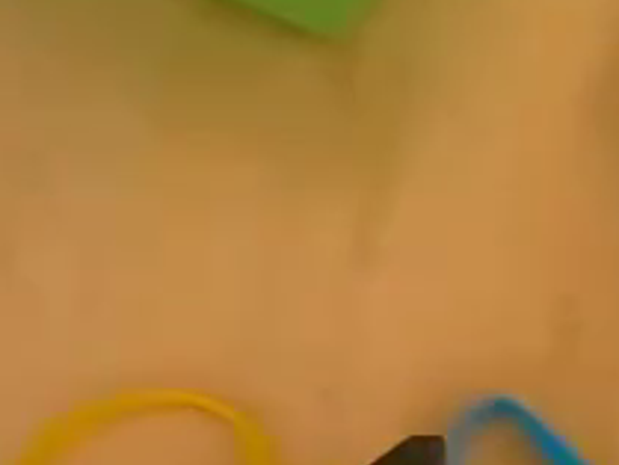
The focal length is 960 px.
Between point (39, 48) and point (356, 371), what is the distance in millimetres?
83

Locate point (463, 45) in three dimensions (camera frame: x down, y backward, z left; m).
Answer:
(-0.034, -0.177, -0.029)

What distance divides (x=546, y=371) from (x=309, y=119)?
62mm

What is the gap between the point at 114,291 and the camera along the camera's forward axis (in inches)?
7.02

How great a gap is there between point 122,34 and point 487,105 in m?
0.068

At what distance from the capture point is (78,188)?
18.4 centimetres

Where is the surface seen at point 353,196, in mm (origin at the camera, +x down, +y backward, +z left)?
(-6, -174, -8)

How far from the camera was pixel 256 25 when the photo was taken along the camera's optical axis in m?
0.185

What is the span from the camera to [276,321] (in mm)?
172

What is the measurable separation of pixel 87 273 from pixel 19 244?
14mm

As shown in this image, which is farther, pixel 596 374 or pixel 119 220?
pixel 119 220

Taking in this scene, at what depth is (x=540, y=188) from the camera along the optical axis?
0.169 m

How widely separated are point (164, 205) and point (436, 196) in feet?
0.159

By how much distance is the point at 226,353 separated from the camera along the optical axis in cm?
17.2

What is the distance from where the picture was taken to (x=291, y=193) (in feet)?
0.579

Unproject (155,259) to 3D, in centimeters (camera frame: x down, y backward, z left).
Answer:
(0.5, -17.8, 2.6)

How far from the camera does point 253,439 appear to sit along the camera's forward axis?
16.8cm

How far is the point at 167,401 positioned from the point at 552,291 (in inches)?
2.74

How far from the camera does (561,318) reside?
0.534ft
